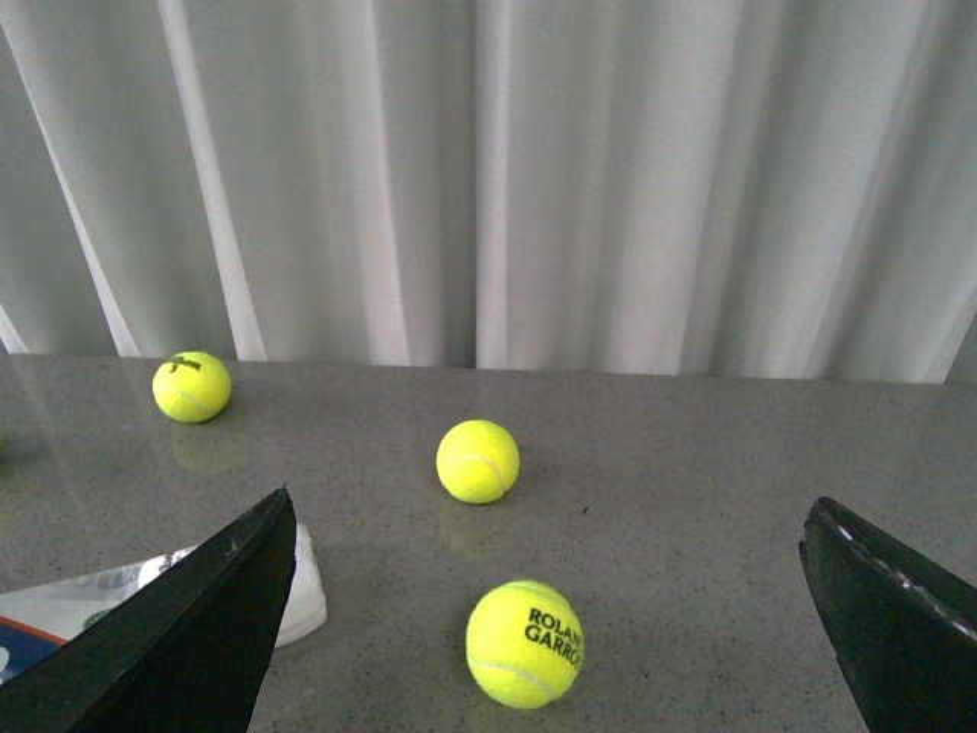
(1) Could you tell me how far to the left or right the tennis can seen at (x=92, y=600) is from the fingers?
Solution: Left by 25.0 cm
(2) how far in front of the tool tip is the tennis can seen at (x=92, y=600), along the approach
Solution: 17.1 cm
(3) I'm the arm. In my wrist camera, how far is the tennis can seen at (x=92, y=600) above or below where I'm pointing?
Solution: Down by 23.3 cm
